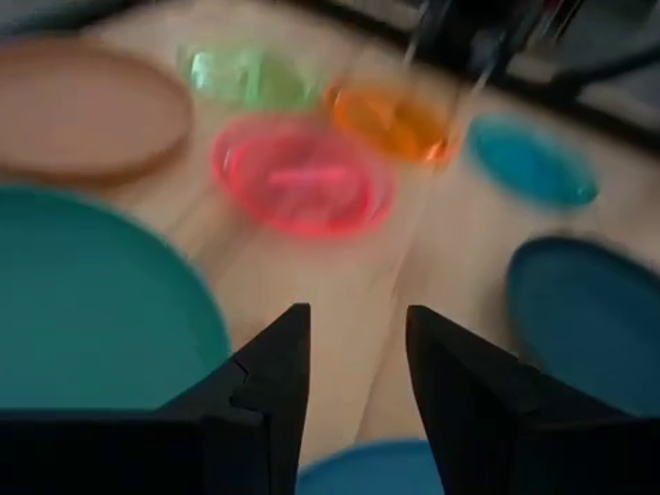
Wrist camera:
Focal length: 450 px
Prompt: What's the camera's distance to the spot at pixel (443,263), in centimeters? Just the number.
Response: 36.2

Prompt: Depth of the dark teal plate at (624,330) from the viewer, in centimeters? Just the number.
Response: 36.3

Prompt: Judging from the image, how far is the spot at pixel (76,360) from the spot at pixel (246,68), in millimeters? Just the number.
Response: 365

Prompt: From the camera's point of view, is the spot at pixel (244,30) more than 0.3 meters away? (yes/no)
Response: yes

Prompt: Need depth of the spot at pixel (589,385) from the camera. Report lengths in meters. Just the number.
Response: 0.309

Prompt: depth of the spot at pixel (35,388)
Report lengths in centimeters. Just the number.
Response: 21.4

